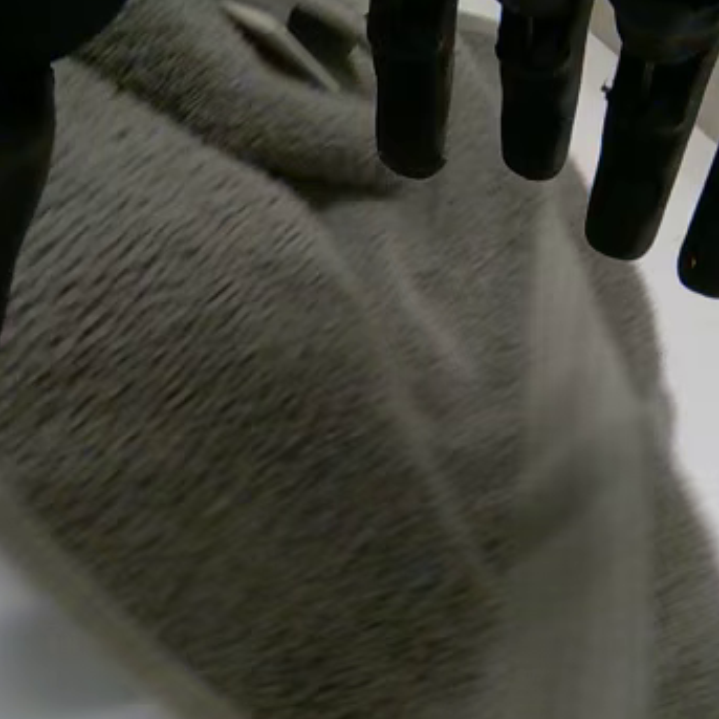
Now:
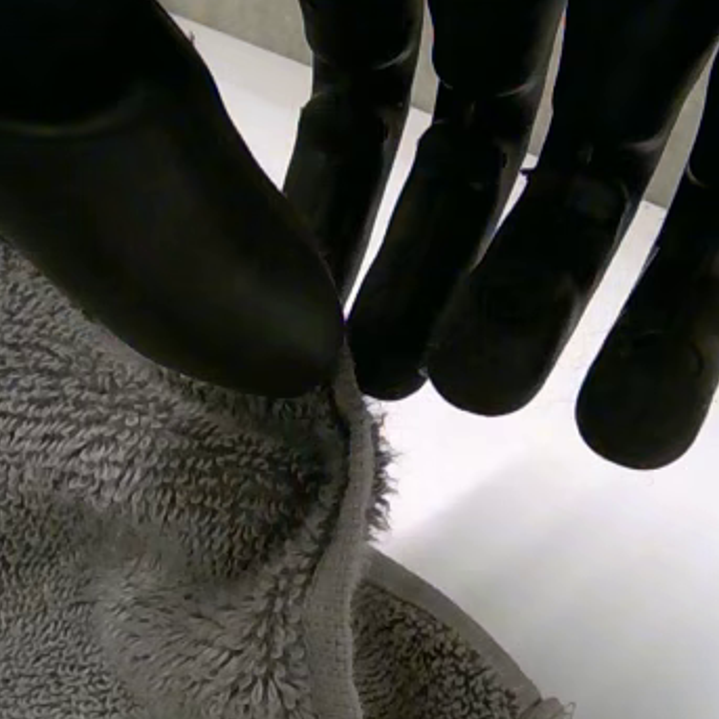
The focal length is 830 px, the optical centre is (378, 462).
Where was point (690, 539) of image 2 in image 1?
out of view
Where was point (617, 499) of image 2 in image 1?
out of view
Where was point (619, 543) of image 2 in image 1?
out of view
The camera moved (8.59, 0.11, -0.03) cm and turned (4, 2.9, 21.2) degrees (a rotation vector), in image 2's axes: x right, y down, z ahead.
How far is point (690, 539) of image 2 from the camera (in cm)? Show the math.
In image 1: out of view, so can't triangulate
Depth by eye ≈ 26.8 cm
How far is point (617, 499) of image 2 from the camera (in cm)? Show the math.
In image 1: out of view, so can't triangulate
Depth by eye ≈ 27.8 cm
